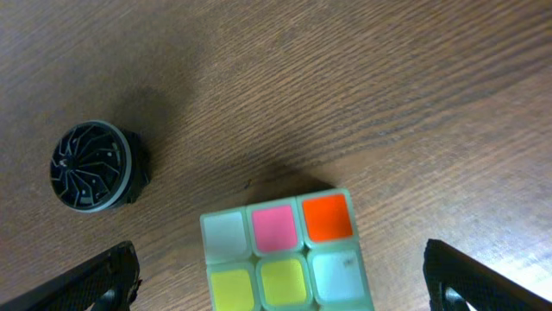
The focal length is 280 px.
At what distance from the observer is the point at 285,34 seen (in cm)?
16.8

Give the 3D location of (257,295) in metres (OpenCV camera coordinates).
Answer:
(-0.006, 0.049, 0.098)

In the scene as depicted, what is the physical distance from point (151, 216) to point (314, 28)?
14.9 cm

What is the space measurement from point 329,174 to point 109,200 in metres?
0.12

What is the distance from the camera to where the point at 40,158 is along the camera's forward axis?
7.57 inches

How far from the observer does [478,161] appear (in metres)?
0.14

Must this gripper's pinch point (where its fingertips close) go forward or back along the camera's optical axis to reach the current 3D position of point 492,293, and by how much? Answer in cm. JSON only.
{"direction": "back", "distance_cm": 2.9}

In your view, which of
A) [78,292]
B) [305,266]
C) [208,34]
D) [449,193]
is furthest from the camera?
[208,34]

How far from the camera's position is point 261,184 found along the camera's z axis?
159 mm

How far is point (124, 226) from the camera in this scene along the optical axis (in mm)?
173

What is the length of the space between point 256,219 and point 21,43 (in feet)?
0.78

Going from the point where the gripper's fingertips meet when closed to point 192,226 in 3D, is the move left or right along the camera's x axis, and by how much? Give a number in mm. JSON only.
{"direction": "left", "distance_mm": 47}

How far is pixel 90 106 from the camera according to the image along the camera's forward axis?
189 mm

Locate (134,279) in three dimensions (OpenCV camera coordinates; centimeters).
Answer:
(-4.7, 4.2, 9.3)

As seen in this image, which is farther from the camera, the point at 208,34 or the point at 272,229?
the point at 208,34

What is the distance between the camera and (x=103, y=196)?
151 millimetres

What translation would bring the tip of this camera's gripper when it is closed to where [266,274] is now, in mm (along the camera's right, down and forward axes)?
(-2, 7, 3)

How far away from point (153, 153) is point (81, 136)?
0.04m

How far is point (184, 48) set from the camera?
0.18 metres

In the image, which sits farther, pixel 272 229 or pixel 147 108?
pixel 147 108

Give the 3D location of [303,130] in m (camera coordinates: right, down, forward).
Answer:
(0.017, -0.013, 0.158)

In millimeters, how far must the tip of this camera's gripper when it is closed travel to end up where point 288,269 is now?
8

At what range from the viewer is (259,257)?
99 mm

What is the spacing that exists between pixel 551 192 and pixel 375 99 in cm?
9.2

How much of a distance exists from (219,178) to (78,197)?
0.08 meters

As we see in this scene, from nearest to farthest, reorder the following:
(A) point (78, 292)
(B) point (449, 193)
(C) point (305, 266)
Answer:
(A) point (78, 292) < (C) point (305, 266) < (B) point (449, 193)

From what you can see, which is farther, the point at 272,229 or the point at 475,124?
the point at 475,124
